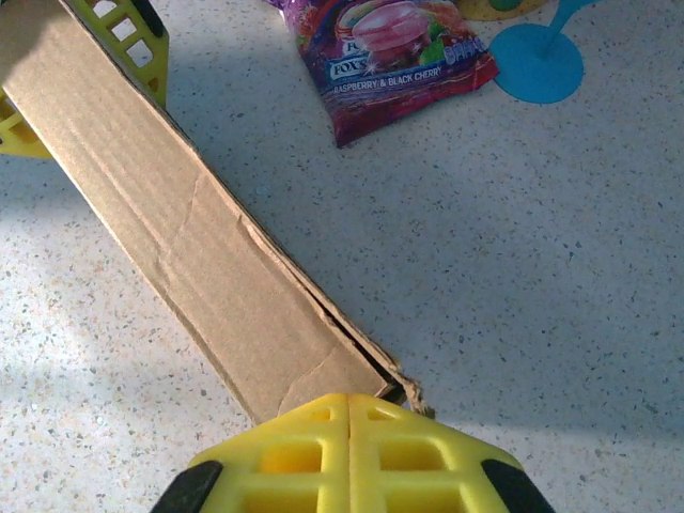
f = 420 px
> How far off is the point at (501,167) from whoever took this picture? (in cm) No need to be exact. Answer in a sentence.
Along the camera's viewing axis, the point at (501,167) is 30cm out.
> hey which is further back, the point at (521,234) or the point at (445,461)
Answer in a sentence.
Between the point at (521,234) and the point at (445,461), the one lying at greater depth is the point at (521,234).
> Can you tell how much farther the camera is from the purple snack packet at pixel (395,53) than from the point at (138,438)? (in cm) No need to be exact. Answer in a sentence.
From the viewpoint, the purple snack packet at pixel (395,53) is farther than the point at (138,438) by approximately 4cm.
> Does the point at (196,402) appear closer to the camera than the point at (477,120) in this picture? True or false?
True
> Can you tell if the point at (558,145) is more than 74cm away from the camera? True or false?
False
